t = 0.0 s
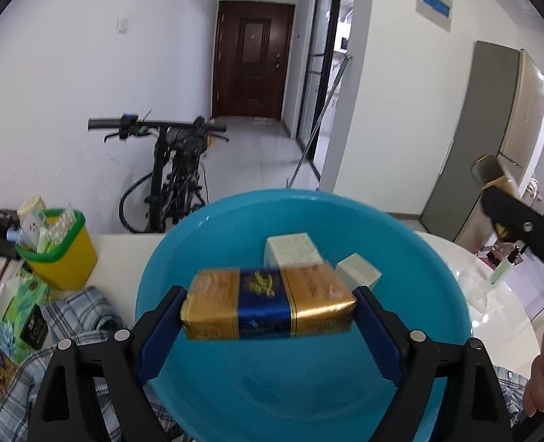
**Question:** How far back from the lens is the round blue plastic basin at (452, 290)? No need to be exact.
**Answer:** 20 centimeters

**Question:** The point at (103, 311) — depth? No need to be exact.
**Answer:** 20 centimeters

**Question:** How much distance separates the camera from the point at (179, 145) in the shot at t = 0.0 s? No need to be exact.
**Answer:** 97 centimeters

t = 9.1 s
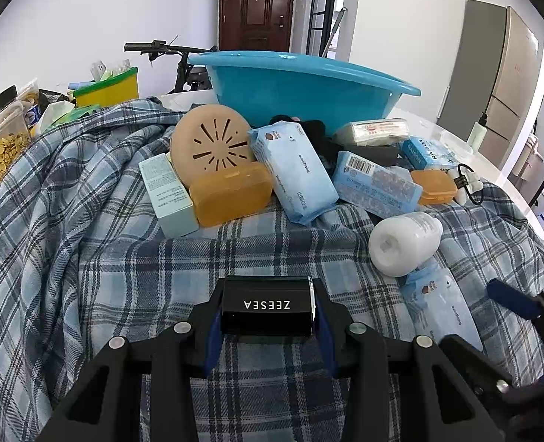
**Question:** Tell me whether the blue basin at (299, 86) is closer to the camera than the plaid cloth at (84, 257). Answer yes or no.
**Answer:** no

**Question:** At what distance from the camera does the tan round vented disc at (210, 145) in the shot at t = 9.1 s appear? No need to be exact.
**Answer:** 17 centimeters

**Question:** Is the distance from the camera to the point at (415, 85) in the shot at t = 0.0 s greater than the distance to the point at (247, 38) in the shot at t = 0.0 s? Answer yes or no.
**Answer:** no

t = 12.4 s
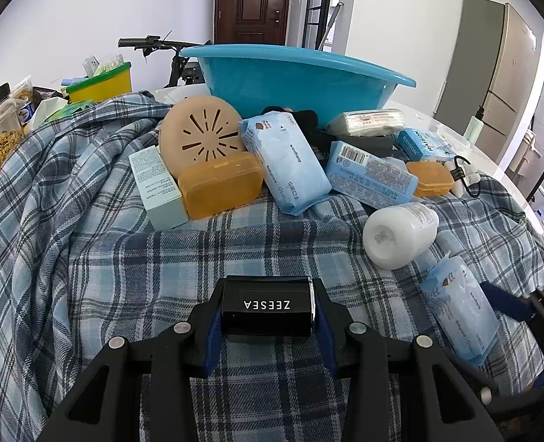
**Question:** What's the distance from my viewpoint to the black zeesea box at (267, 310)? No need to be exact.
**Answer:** 9 centimeters

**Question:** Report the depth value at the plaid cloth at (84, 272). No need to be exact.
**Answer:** 12 centimeters

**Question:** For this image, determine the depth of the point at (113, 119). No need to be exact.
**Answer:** 22 centimeters

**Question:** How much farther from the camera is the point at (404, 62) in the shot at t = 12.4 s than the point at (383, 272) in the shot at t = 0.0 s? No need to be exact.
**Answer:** 88 centimeters

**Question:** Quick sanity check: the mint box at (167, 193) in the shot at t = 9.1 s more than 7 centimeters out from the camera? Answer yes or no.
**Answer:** yes

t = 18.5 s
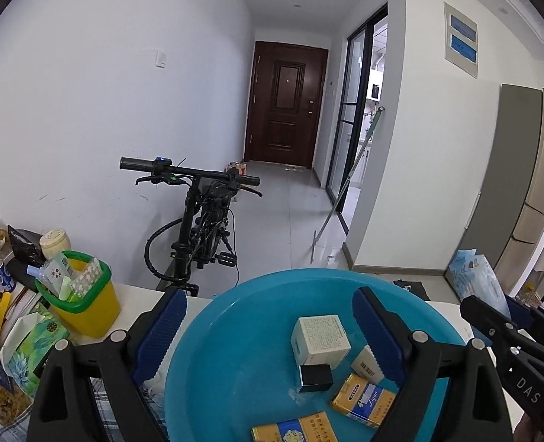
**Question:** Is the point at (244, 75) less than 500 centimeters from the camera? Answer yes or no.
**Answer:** yes

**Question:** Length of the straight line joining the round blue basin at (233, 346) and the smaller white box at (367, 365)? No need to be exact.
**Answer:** 17 centimeters

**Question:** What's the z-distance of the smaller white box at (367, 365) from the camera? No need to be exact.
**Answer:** 24 centimeters

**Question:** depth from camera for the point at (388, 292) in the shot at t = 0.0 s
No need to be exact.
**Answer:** 28 centimeters

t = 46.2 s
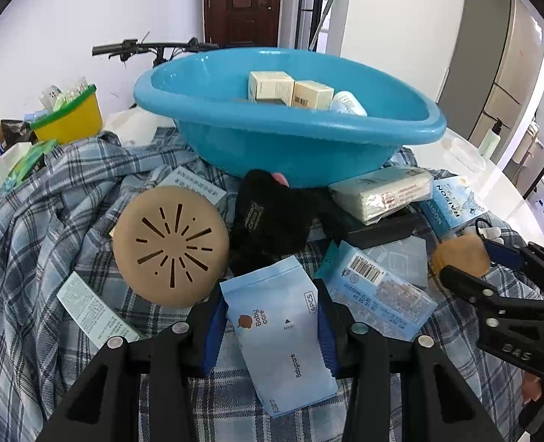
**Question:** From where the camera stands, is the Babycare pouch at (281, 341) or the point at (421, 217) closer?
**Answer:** the Babycare pouch at (281, 341)

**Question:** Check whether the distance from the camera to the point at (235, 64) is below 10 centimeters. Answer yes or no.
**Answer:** no

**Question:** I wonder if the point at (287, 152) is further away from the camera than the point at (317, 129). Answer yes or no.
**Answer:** yes

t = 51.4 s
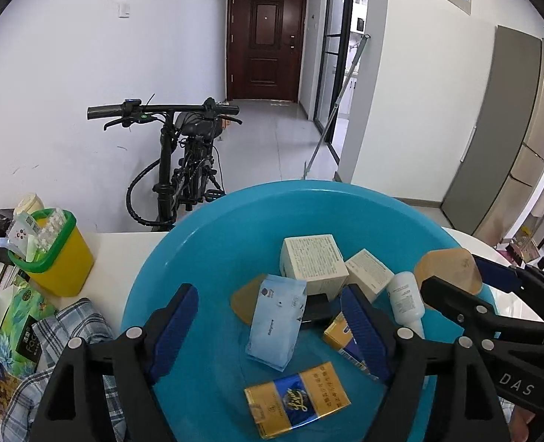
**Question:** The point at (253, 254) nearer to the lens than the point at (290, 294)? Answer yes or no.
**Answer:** no

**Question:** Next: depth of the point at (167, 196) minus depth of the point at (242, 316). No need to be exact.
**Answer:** 47 centimeters

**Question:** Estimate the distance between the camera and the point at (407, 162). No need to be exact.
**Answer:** 139 centimeters

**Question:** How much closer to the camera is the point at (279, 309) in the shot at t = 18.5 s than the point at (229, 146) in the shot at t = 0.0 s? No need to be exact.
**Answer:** 240 centimeters

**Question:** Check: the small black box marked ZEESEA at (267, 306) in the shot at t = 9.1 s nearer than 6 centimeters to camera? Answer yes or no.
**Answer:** no

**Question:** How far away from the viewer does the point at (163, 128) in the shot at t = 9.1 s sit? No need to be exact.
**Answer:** 26 centimeters

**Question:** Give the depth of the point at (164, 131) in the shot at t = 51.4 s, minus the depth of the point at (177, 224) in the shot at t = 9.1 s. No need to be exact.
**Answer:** 42 centimeters

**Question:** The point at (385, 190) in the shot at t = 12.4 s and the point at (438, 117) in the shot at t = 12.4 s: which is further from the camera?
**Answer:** the point at (438, 117) in the shot at t = 12.4 s

